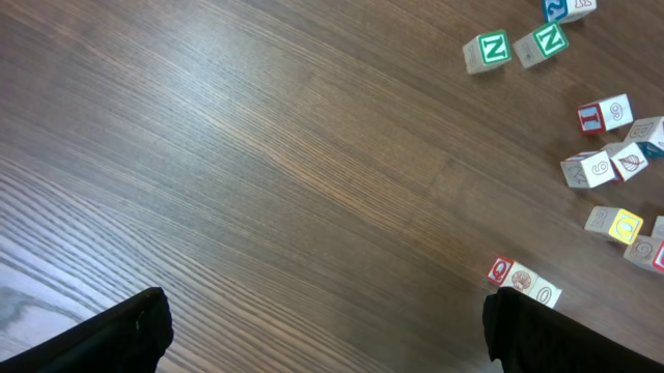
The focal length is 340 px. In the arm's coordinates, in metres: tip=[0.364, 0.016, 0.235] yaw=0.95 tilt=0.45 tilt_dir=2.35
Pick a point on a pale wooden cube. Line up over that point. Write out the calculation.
Pale wooden cube: at (614, 223)
Going straight down, the gripper lands at: (311, 217)
Error right in the picture: about 0.307 m
Error up in the picture: about -0.004 m
Picture right, in the arm's axes = (cos(yaw), sin(yaw)) = (cos(0.95), sin(0.95)) = (0.582, 0.813)
Picture up, in the arm's axes = (-sin(yaw), cos(yaw)) = (-0.813, 0.582)
Move = error right * picture right + error up * picture up = 0.307 * (0.582, 0.813) + (-0.004) * (-0.813, 0.582) = (0.182, 0.247) m
Goal = tip + move = (0.364, 0.016) + (0.182, 0.247) = (0.546, 0.263) m
Length of the move = sqrt(0.182^2 + 0.247^2) = 0.307 m
Lined up to begin with (within 0.02 m)? 0.307 >= 0.02, so no
